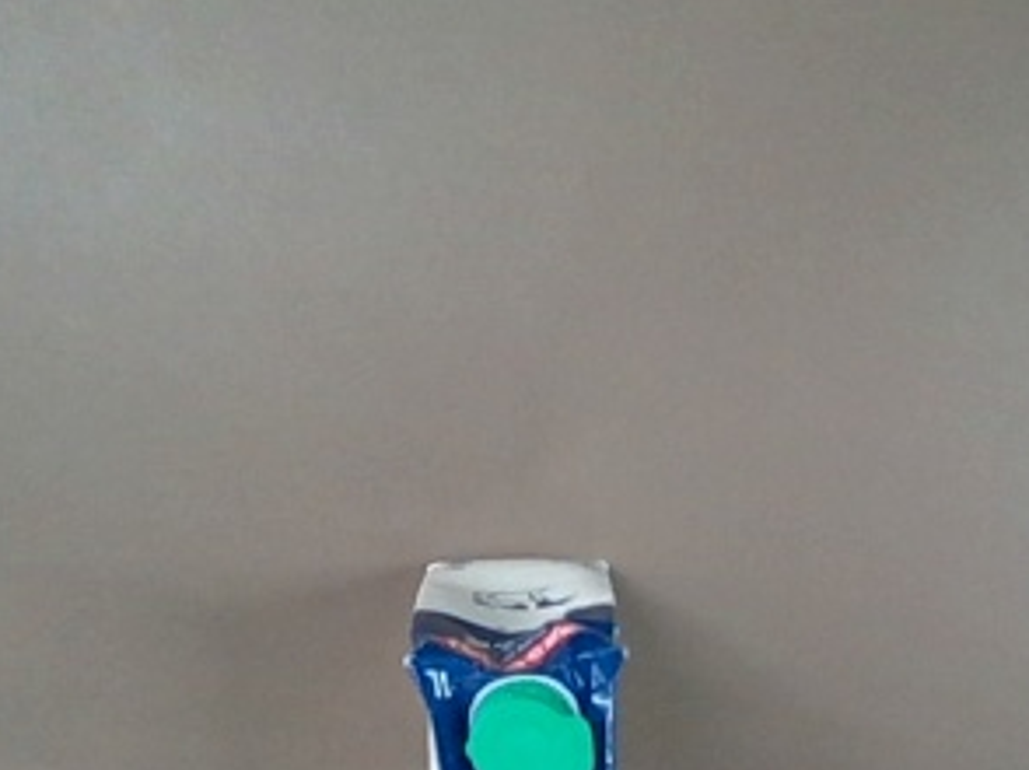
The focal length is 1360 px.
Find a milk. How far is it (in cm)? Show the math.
Position in the image: (526, 736)
Edges: (432, 741), (614, 733)
Apparent span = sqrt((614 - 432)**2 + (741 - 733)**2) = 182 px
True span ~ 5.1 cm
Distance from the camera = focal length * true span / apparent span = 1360 * 5.1 / 182 = 38.1 cm
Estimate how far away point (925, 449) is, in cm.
56.7
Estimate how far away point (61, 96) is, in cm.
53.5
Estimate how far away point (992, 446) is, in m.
0.568
